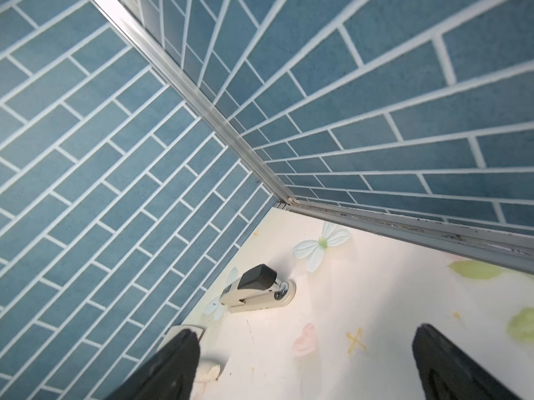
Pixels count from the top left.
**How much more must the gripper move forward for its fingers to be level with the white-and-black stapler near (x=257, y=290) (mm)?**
Approximately 188 millimeters.

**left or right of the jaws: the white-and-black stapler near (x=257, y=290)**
Left for the white-and-black stapler near (x=257, y=290).

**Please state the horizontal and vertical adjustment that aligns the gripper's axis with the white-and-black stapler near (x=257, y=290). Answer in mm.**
The gripper should go 61 millimeters to the left and 178 millimeters down.

